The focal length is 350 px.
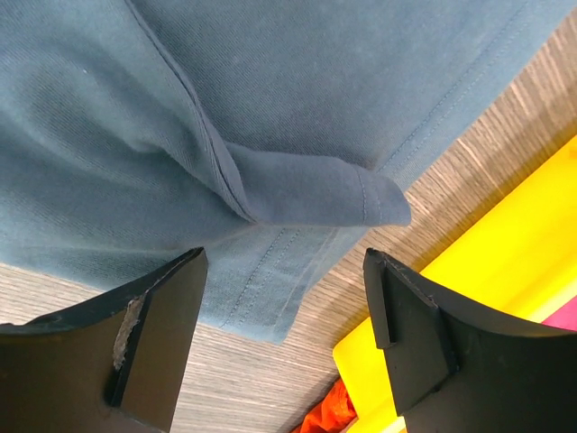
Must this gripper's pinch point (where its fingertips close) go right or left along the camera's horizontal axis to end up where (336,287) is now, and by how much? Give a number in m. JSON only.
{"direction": "right", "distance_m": 0.028}

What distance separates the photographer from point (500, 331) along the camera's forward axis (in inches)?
2.52

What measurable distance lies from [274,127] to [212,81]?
2.8cm

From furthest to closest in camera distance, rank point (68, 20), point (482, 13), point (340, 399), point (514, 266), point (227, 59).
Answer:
point (340, 399), point (514, 266), point (482, 13), point (227, 59), point (68, 20)

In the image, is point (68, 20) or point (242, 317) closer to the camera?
point (68, 20)

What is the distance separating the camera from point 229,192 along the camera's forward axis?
0.126 meters

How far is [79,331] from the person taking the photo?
0.065 m

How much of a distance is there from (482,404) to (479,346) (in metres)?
0.012

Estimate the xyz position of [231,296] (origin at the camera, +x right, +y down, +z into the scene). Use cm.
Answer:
(-2.7, 3.7, 16.3)

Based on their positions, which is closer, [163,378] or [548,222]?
[163,378]

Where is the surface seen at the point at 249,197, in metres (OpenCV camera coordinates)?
(-0.015, -0.007, 0.132)

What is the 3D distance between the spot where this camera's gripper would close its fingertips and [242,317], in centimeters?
4.3

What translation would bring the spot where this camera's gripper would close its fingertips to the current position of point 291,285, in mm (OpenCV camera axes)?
(4, 16, 23)

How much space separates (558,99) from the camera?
0.175 meters

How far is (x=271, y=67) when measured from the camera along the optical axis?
0.122 metres

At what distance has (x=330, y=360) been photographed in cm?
22.8

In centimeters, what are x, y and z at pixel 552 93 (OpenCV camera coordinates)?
(12.9, -6.0, 17.1)

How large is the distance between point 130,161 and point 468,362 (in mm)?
109

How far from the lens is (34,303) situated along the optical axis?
139mm

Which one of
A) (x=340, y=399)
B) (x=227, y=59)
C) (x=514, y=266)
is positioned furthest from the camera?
(x=340, y=399)

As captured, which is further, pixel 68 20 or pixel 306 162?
pixel 306 162

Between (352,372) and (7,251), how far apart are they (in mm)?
171

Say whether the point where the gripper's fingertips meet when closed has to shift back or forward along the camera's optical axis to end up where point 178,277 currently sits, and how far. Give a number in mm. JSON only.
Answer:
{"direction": "back", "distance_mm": 31}

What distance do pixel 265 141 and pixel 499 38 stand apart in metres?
0.108

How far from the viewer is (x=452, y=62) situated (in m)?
0.144

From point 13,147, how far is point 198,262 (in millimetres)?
70

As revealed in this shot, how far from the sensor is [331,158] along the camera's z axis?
0.477ft
